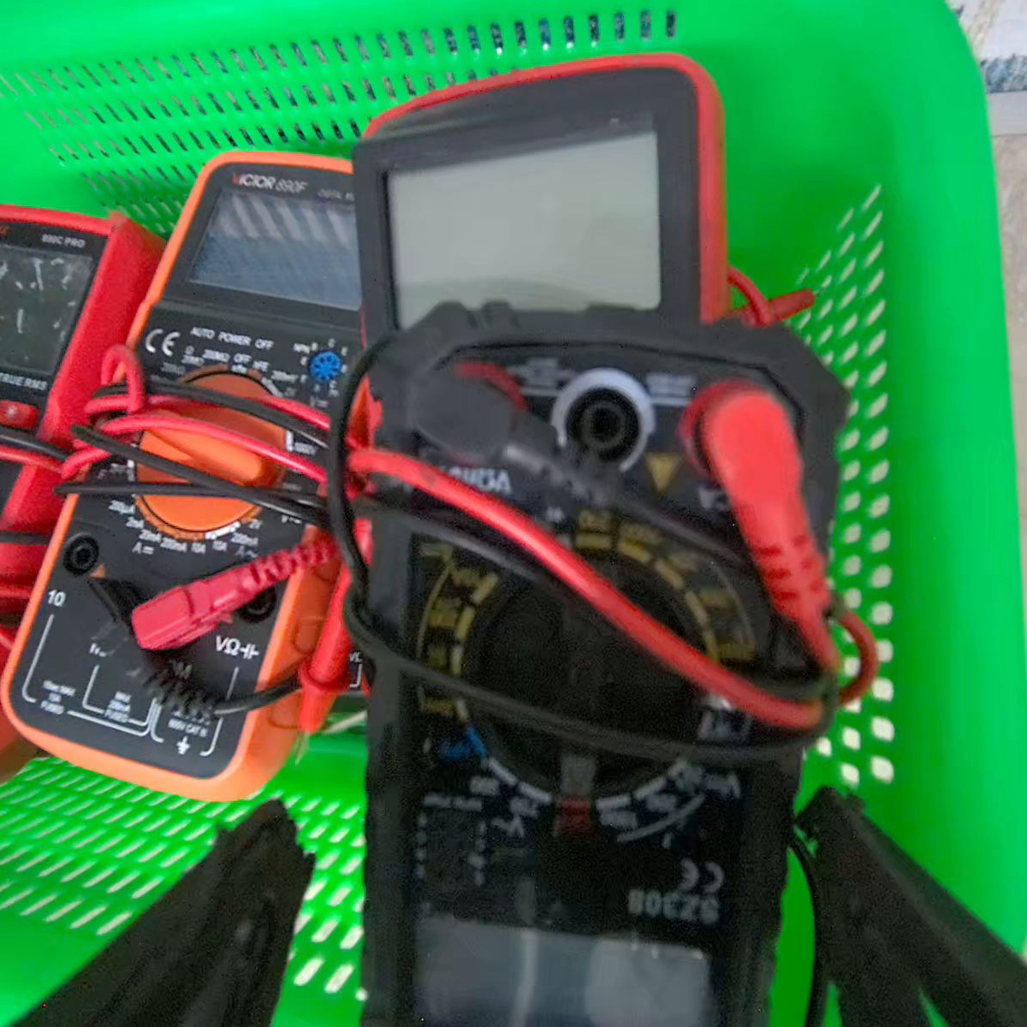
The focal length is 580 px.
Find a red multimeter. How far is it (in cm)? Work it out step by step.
Location: (542, 194)
Edges: (358, 202), (723, 185)
Apparent size = √((723 - 358)² + (202 - 185)²) = 365 px
Real size ≈ 8.5 cm
Depth = focal length · real size / apparent size = 580 · 8.5 / 365 = 13.5 cm
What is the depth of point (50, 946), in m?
0.13
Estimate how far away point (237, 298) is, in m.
0.17
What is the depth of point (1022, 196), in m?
0.22
